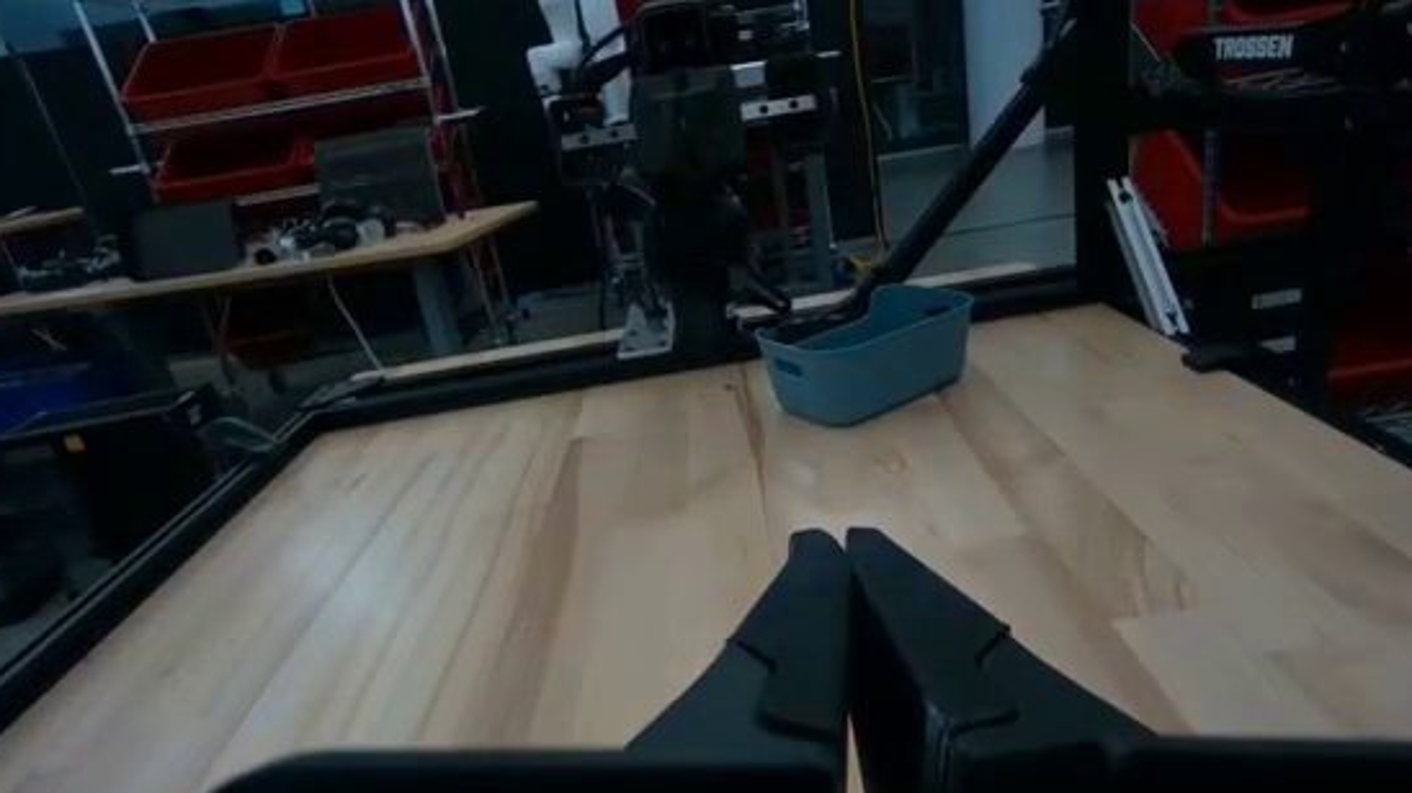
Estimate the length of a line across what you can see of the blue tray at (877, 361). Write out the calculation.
Actual size ≈ 15.5 cm
Opposite edges: (774, 389), (970, 319)
Apparent size = √((970 − 774)² + (389 − 319)²) = 208 px
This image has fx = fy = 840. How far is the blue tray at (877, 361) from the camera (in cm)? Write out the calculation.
Distance from the camera = focal length × actual size / apparent size = 840 × 15.5 / 208 = 62.6 cm
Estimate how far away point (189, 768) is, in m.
0.362
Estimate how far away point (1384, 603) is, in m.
0.342
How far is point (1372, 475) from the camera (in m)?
0.431
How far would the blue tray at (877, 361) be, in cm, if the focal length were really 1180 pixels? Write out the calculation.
Distance from the camera = focal length × actual size / apparent size = 1180 × 15.5 / 208 = 87.9 cm
